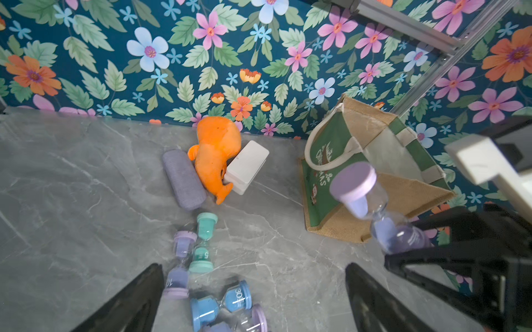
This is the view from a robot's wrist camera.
How far to the left or right of where the gripper is pointing is the canvas bag at (x=344, y=127)? 183 mm to the right.
Tell me the sideways distance I'd have to cover to line up with the orange plush whale at (x=219, y=147). 95 mm to the left.
How far does the TCP still need to travel forward to reach the level of the white box at (x=246, y=164)? 369 mm.
Where does the white box at (x=246, y=164) sit, left or right, with respect to the gripper? Left.
